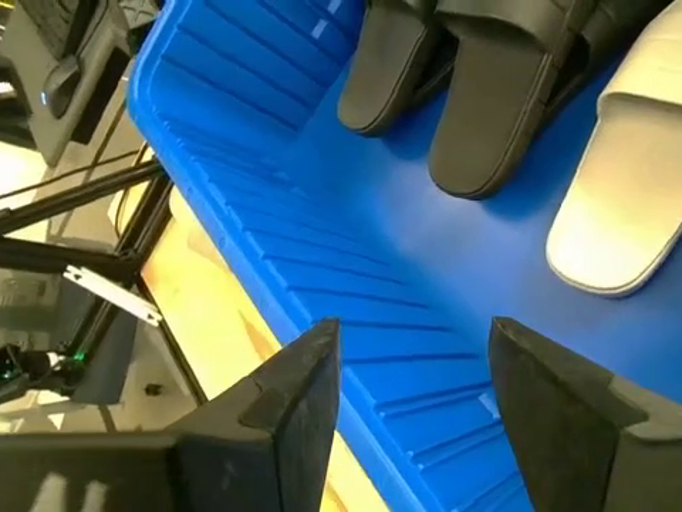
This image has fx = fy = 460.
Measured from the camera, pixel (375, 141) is 20.2 inches away.
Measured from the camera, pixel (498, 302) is 15.7 inches away.
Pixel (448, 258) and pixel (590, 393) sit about 14.8 inches from each other.
